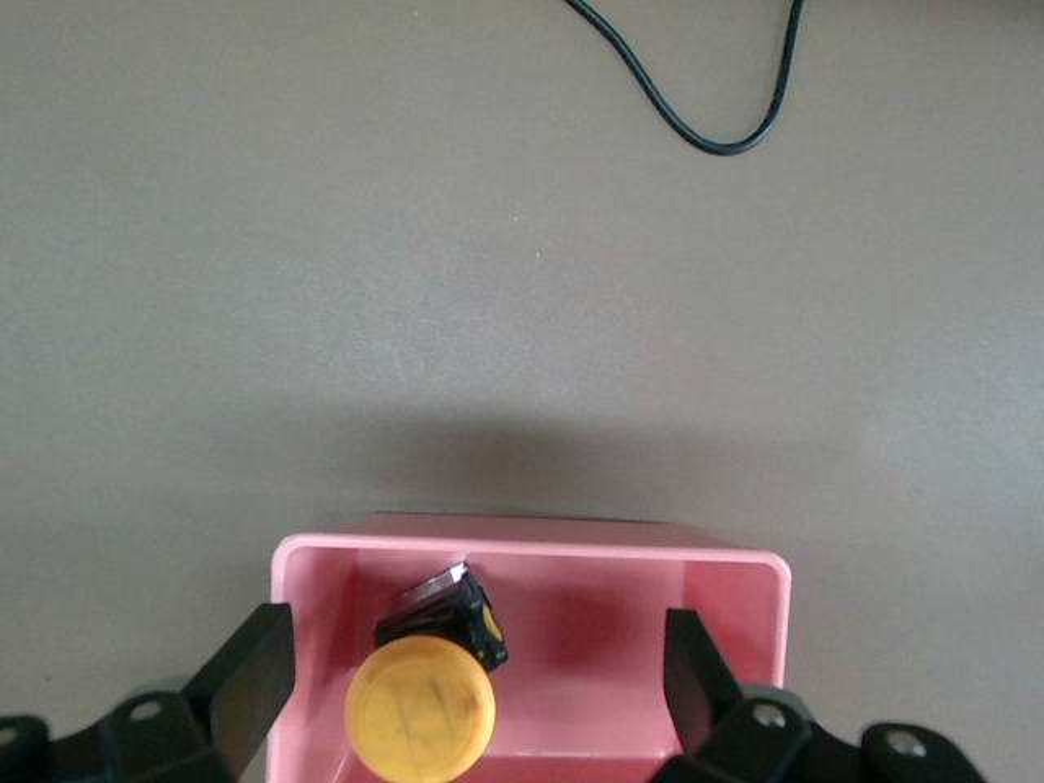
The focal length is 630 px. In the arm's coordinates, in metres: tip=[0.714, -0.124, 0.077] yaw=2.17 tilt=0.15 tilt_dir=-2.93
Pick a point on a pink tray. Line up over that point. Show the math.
Pink tray: at (581, 591)
Where the gripper would land: (484, 555)
Error right in the image ≈ 0.037 m
Error up in the image ≈ -0.015 m
Image right, in the arm's axes = (cos(yaw), sin(yaw)) = (cos(2.17), sin(2.17)) = (-0.564, 0.826)
Image up, in the arm's axes = (-sin(yaw), cos(yaw)) = (-0.826, -0.564)
Move = error right * image right + error up * image up = 0.037 * (-0.564, 0.826) + (-0.015) * (-0.826, -0.564) = (-0.008, 0.039) m
Goal = tip + move = (0.714, -0.124) + (-0.008, 0.039) = (0.706, -0.085) m
Length of the move = sqrt((-0.008)^2 + 0.039^2) = 0.040 m
Lined up before the move (within 0.02 m)? 0.040 >= 0.02, so no
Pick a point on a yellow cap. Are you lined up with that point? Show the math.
Yellow cap: at (418, 708)
Where the gripper would land: (484, 555)
Error right in the image ≈ -0.018 m
Error up in the image ≈ -0.021 m
Image right, in the arm's axes = (cos(yaw), sin(yaw)) = (cos(2.17), sin(2.17)) = (-0.564, 0.826)
Image up, in the arm's axes = (-sin(yaw), cos(yaw)) = (-0.826, -0.564)
Move = error right * image right + error up * image up = -0.018 * (-0.564, 0.826) + (-0.021) * (-0.826, -0.564) = (0.027, -0.003) m
Goal = tip + move = (0.714, -0.124) + (0.027, -0.003) = (0.741, -0.127) m
Length of the move = sqrt(0.027^2 + (-0.003)^2) = 0.027 m
Lined up (within 0.02 m)? 0.027 >= 0.02, so no
